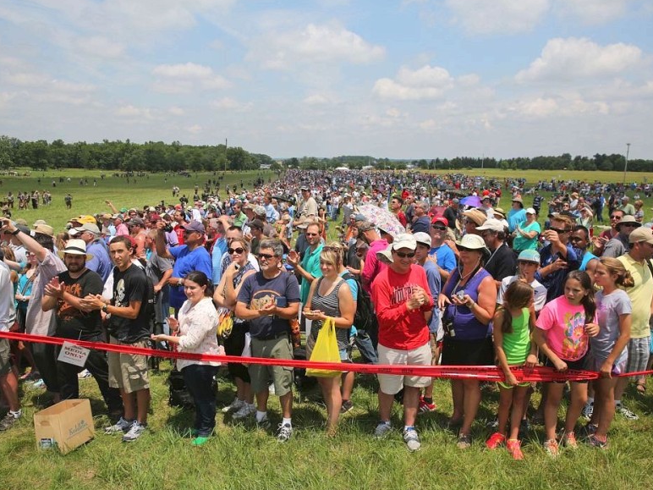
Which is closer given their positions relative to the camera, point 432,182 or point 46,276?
point 46,276

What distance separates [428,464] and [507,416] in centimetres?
101

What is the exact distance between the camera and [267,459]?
3912 mm

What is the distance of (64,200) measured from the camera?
46.9 metres

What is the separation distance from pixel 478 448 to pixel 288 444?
180 centimetres

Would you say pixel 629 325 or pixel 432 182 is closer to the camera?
pixel 629 325

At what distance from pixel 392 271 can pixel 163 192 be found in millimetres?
61071

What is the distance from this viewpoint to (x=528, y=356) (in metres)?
4.02

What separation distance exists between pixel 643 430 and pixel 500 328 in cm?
208

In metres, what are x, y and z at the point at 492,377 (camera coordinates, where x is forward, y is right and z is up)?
(4.04, 1.56, -1.24)

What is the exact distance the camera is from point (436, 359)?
522 centimetres

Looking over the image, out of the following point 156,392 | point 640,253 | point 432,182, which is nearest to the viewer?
point 640,253

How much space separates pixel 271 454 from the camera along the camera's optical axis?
400 centimetres

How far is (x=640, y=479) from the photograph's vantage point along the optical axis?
3.61 metres

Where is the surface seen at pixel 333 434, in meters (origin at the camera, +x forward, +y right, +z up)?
(4.28, 0.07, -1.90)

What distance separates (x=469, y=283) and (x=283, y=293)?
5.91 ft

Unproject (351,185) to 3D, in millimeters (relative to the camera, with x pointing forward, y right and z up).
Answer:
(46827, 2710, 6443)

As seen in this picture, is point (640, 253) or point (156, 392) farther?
point (156, 392)

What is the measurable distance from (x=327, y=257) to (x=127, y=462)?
2.66 meters

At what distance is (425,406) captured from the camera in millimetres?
5030

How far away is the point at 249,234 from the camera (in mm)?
7578

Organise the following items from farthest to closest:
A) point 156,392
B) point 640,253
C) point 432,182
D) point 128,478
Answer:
point 432,182
point 156,392
point 640,253
point 128,478

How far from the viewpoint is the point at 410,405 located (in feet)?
14.0
